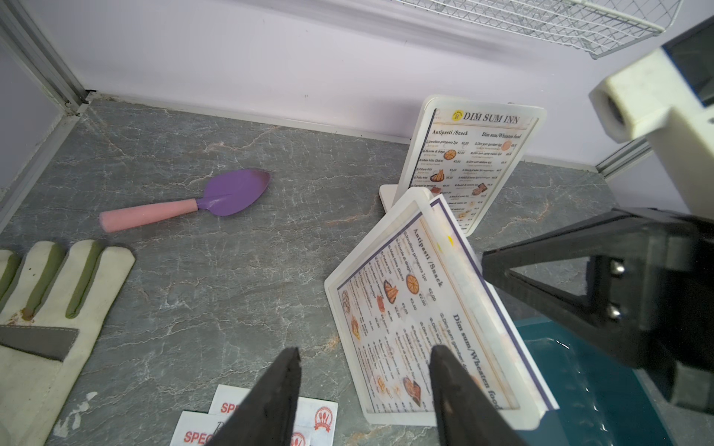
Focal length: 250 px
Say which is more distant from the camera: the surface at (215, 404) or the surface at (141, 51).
the surface at (141, 51)
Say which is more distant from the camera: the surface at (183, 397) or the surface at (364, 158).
the surface at (364, 158)
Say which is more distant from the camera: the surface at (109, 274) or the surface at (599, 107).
the surface at (109, 274)
